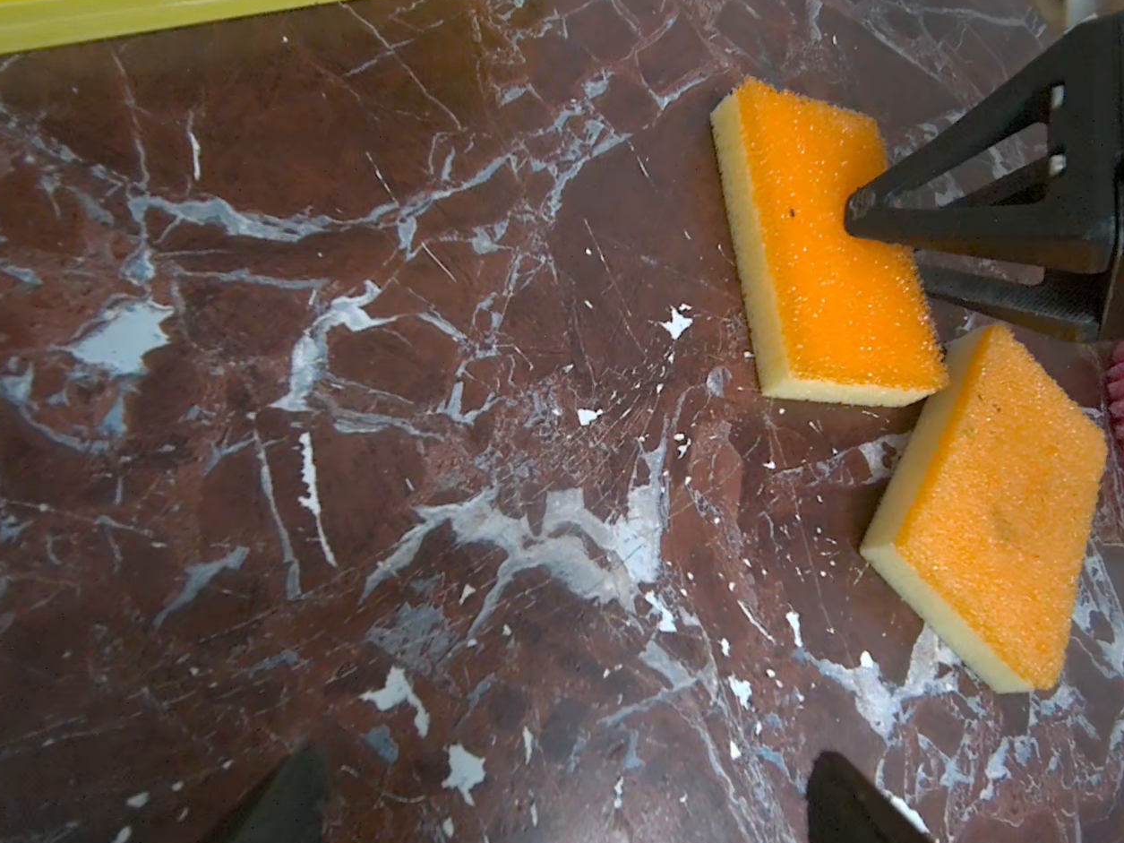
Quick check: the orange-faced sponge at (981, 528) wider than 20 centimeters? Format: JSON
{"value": false}
